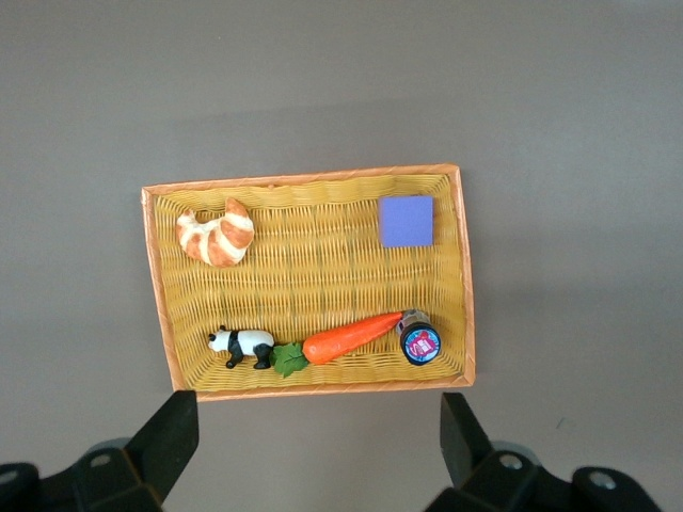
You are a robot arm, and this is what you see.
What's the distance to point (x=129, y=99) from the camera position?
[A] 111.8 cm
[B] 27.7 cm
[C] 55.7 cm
[C]
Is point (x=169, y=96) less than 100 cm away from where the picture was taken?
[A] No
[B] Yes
[B]
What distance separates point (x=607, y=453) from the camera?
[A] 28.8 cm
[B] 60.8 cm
[B]
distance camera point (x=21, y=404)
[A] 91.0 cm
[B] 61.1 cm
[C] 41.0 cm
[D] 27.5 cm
[B]
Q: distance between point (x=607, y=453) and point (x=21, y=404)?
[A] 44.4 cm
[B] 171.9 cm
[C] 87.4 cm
[C]
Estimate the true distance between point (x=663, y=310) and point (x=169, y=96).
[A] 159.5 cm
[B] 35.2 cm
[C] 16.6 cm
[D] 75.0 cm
[D]
